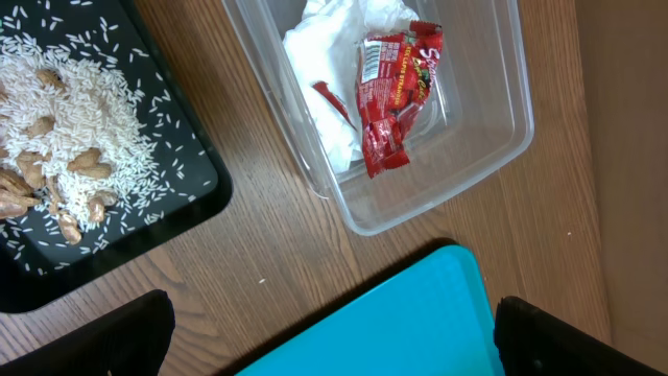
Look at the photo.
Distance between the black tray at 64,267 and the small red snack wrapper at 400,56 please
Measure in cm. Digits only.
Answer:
32
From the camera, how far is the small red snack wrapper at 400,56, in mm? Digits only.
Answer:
267
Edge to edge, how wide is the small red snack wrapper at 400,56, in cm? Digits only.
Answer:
6
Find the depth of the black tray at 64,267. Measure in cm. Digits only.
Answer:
27
